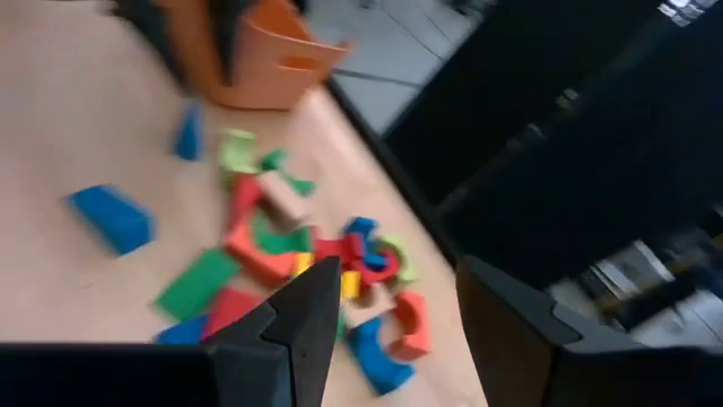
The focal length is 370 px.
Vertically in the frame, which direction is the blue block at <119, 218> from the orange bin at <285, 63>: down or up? Down.
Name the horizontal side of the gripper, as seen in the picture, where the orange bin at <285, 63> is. Left.
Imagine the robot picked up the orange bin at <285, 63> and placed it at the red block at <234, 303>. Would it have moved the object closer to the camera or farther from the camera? Closer.
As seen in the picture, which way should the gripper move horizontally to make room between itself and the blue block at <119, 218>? Right.
